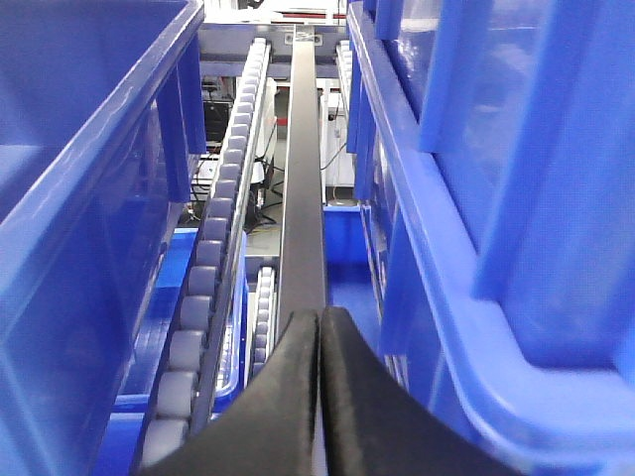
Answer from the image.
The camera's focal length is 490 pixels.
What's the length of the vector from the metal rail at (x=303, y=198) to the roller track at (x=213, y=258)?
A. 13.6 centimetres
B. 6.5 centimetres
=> A.
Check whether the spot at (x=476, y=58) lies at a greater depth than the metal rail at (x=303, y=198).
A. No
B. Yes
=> A.
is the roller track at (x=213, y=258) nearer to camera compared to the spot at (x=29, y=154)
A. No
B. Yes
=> B.
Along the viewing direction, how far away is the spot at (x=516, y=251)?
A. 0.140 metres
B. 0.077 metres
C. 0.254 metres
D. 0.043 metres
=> A.
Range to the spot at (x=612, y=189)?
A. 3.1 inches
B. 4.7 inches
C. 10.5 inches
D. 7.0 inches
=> B.
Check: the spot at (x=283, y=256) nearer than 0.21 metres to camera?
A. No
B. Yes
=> A.
